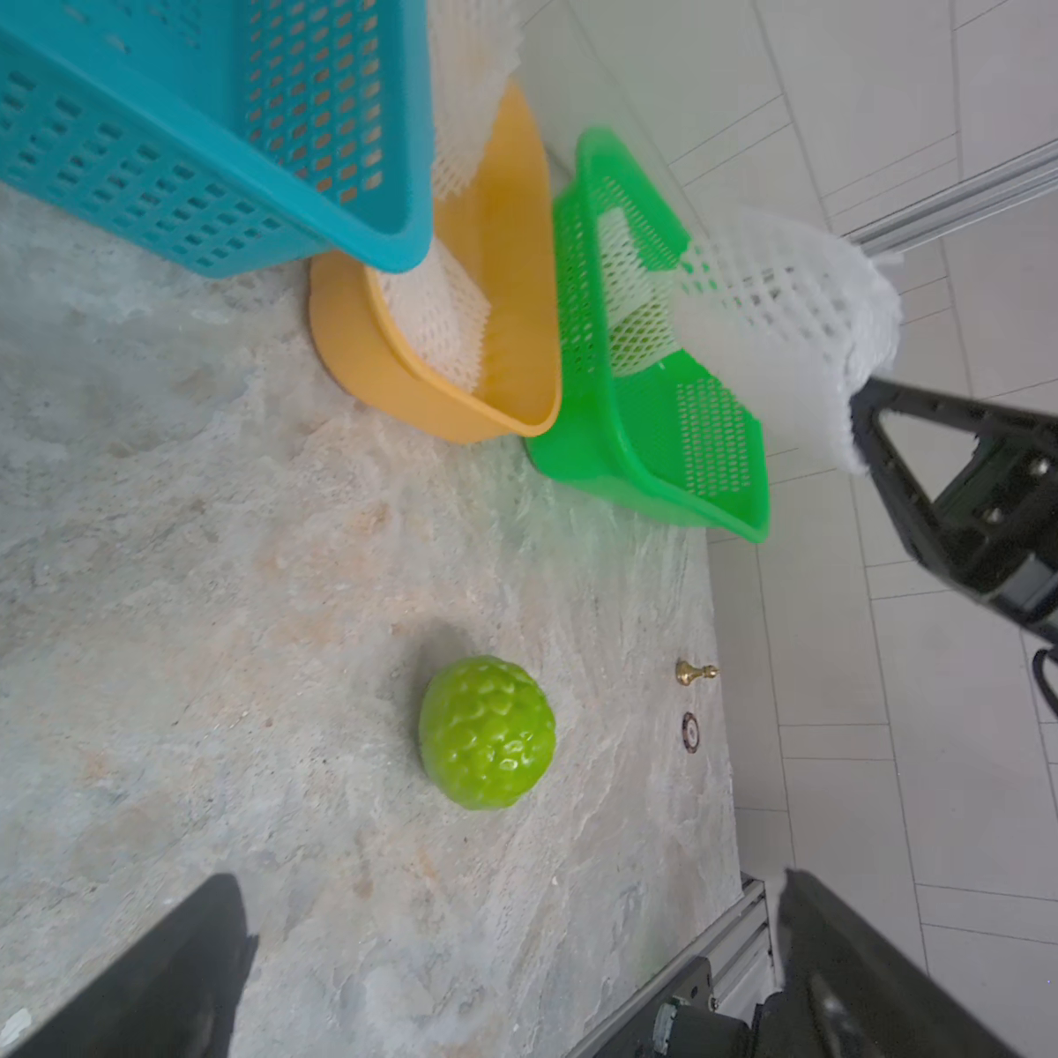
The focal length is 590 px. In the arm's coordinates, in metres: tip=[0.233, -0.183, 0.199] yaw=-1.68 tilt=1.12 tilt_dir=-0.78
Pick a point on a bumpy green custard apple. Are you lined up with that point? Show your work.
Bumpy green custard apple: pixel (484, 729)
Where the gripper would land if lowered vertically: (88, 823)
Offset right in the picture ~ 0.143 m
Offset up in the picture ~ 0.032 m
Picture right, in the arm's axes = (cos(yaw), sin(yaw)) = (cos(-1.68), sin(-1.68)) = (-0.109, -0.994)
Picture up, in the arm's axes = (-sin(yaw), cos(yaw)) = (0.994, -0.109)
Move = offset right * picture right + offset up * picture up = 0.143 * (-0.109, -0.994) + 0.032 * (0.994, -0.109) = (0.016, -0.146) m
New position = tip + move = (0.233, -0.183) + (0.016, -0.146) = (0.249, -0.329) m
Distance to move = sqrt(0.016**2 + (-0.146)**2) = 0.147 m
Lined up (within 0.02 m)? 0.147 >= 0.02, so no
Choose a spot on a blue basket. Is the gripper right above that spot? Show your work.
Blue basket: pixel (137, 100)
Where the gripper would land if lowered vertically: (88, 823)
Offset right in the picture ~ -0.056 m (as if seen from straight overhead; perspective puts the point's pixel right of the landing spot)
Offset up in the picture ~ 0.171 m
Picture right, in the arm's axes = (cos(yaw), sin(yaw)) = (cos(-1.68), sin(-1.68)) = (-0.109, -0.994)
Picture up, in the arm's axes = (-sin(yaw), cos(yaw)) = (0.994, -0.109)
Move = offset right * picture right + offset up * picture up = -0.056 * (-0.109, -0.994) + 0.171 * (0.994, -0.109) = (0.176, 0.037) m
New position = tip + move = (0.233, -0.183) + (0.176, 0.037) = (0.409, -0.146) m
Distance to move = sqrt(0.176**2 + 0.037**2) = 0.180 m
Lined up (within 0.02 m)? 0.180 >= 0.02, so no
